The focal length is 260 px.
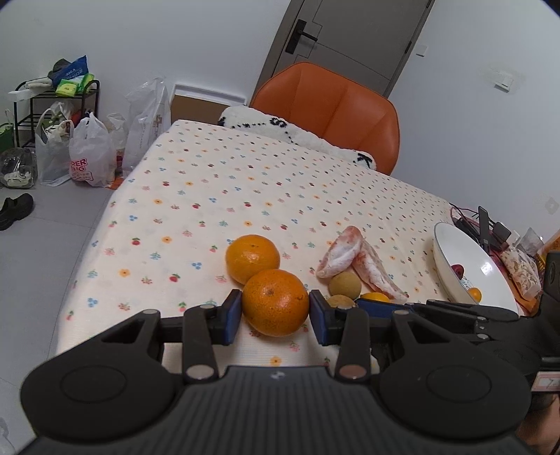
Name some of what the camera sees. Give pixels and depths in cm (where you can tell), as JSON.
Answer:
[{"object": "flowered tablecloth", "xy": [228, 189], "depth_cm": 28.4}, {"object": "orange chair", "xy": [333, 112], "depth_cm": 77.9}, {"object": "red fruit", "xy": [457, 270]}, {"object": "white bowl", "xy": [466, 245], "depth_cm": 37.1}]

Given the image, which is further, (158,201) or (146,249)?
(158,201)

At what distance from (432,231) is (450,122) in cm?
111.2

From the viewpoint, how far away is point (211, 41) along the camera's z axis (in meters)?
1.184

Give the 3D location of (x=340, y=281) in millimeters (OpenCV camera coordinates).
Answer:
(52, 39, 211)

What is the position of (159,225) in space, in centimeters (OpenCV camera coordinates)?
(-10.1, -0.8, 20.8)

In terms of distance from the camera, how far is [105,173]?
115.2cm

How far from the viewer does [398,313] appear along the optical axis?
3.86 inches

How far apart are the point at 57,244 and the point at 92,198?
1.158 feet

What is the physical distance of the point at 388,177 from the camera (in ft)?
1.797

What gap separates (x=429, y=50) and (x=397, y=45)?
23.6 cm

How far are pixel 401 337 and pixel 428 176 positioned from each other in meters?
1.444

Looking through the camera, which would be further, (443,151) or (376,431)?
(443,151)

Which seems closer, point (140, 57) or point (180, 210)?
point (180, 210)

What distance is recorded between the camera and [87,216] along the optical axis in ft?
3.407

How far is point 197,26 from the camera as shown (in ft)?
3.606

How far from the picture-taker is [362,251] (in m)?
0.248

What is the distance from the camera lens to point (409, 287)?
271 millimetres
